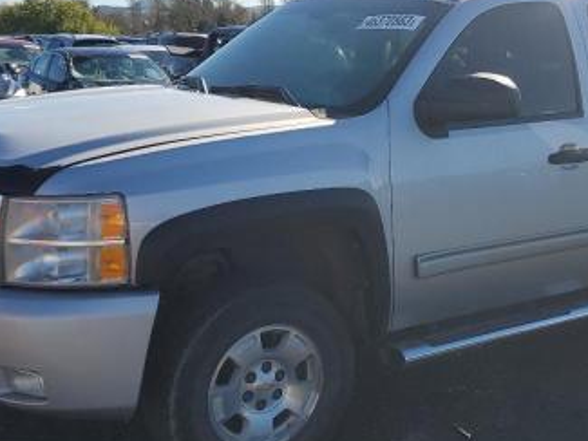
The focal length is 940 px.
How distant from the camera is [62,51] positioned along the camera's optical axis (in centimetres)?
1336

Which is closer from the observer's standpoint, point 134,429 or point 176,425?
point 176,425

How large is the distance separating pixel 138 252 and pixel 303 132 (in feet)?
2.70

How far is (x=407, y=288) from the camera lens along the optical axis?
3.99 meters

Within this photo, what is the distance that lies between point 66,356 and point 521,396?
2408 millimetres

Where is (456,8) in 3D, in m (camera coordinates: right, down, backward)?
(0.74, -0.97, -4.26)

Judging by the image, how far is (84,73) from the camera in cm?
1287

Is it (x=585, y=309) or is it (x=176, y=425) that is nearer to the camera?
(x=176, y=425)

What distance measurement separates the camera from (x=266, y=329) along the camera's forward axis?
3636mm

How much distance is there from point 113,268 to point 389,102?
1.36 m

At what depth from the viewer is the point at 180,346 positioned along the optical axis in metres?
3.45

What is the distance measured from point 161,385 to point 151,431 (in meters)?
0.21

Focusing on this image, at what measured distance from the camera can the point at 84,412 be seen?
11.1ft

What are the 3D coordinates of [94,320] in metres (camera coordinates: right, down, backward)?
(-0.66, 0.34, -3.24)

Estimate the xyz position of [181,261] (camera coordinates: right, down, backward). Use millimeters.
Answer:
(-394, 145, -3395)

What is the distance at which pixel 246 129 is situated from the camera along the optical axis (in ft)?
12.0

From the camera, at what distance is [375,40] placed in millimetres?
4328

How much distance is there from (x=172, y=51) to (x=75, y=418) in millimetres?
20407

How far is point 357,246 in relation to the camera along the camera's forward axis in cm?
388

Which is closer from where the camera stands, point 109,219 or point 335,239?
point 109,219

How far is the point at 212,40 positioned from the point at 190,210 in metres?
16.4
